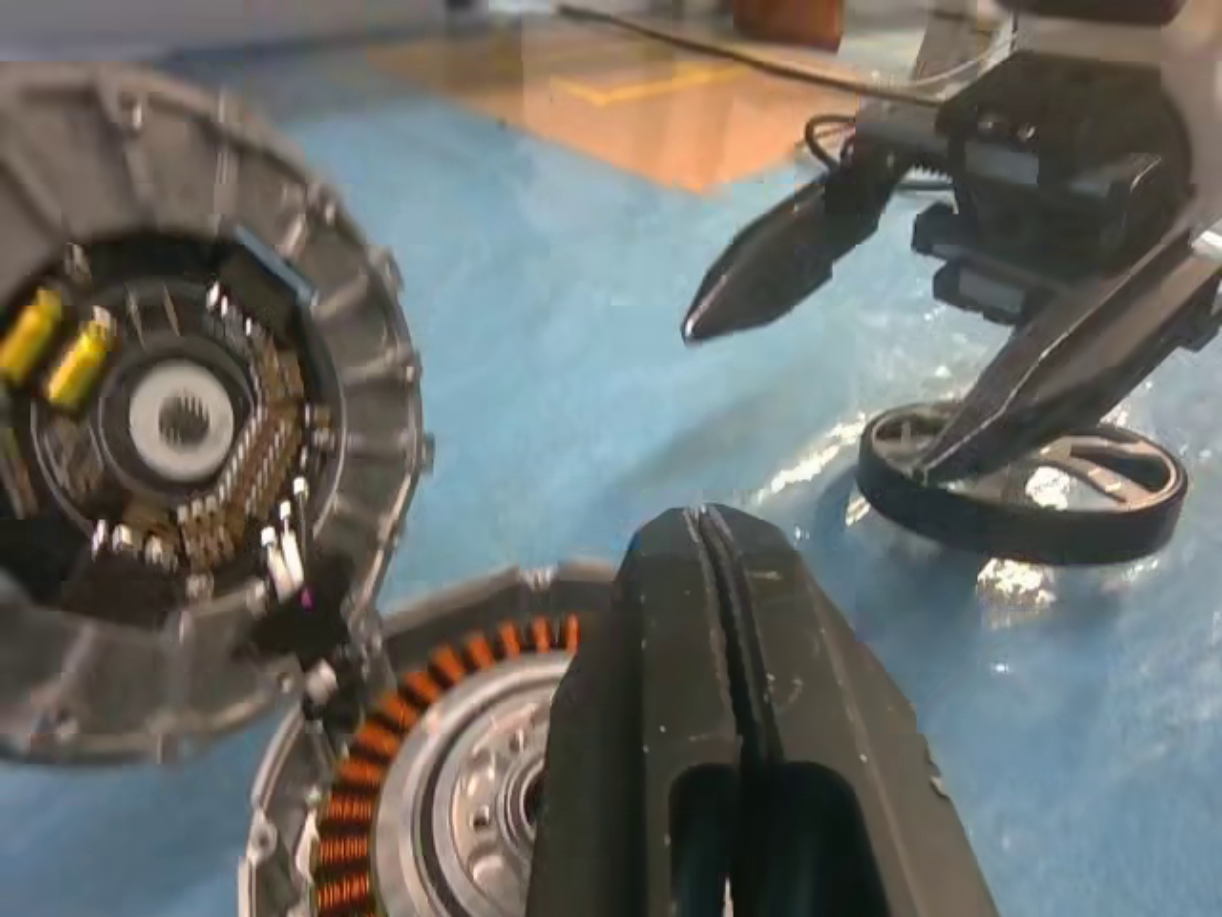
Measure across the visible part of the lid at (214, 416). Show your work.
True size ≈ 8.8 cm
Edge pixels: (214, 98), (214, 732)
Apparent size = 732 - 98 = 634 px
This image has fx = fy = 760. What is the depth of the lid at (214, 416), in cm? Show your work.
Distance = focal length × true size / apparent size = 760 × 8.8 / 634 = 10.5 cm
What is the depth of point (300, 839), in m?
0.11
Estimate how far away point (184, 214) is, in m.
0.10
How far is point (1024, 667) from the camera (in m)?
0.18
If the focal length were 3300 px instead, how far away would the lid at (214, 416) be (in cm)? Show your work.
Distance = focal length × true size / apparent size = 3300 × 8.8 / 634 = 45.8 cm
